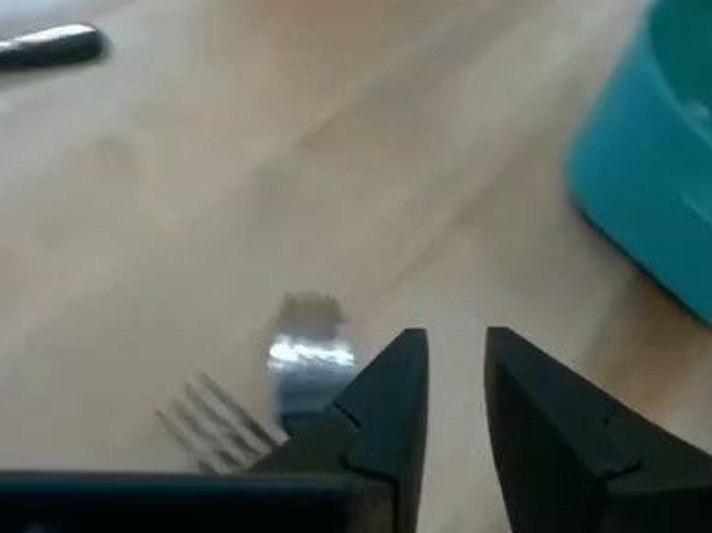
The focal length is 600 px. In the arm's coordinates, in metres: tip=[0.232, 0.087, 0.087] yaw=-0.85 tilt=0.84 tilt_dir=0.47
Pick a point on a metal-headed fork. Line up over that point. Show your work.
Metal-headed fork: pixel (311, 362)
Spot straight below the gripper: (361, 439)
Offset right in the image ≈ -0.018 m
Offset up in the image ≈ 0.022 m
Image right, in the arm's axes = (cos(yaw), sin(yaw)) = (cos(-0.85), sin(-0.85)) = (0.660, -0.751)
Image up, in the arm's axes = (-sin(yaw), cos(yaw)) = (0.751, 0.660)
Move = offset right * image right + offset up * image up = -0.018 * (0.660, -0.751) + 0.022 * (0.751, 0.660) = (0.005, 0.028) m
Target = tip + move = (0.232, 0.087) + (0.005, 0.028) = (0.237, 0.115) m
Length of the move = sqrt(0.005^2 + 0.028^2) = 0.028 m
Lined up already (within 0.02 m)? 0.028 >= 0.02, so no
